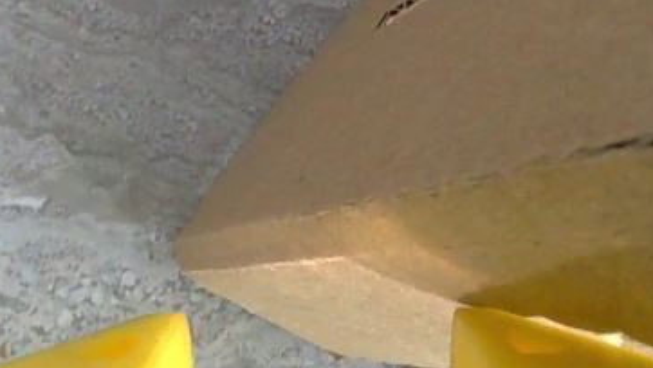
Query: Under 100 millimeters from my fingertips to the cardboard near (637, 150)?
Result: yes
